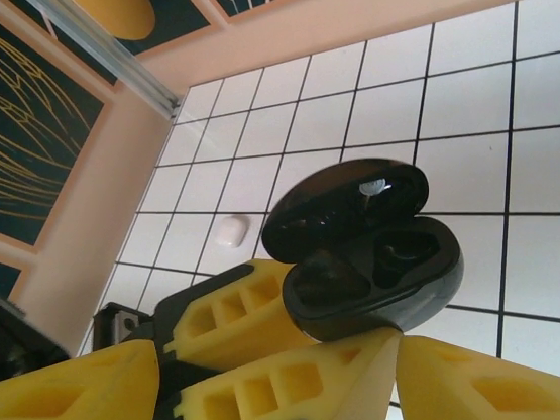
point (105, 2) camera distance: 68.6 centimeters.
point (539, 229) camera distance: 38.1 centimeters.
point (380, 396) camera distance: 11.2 centimeters.
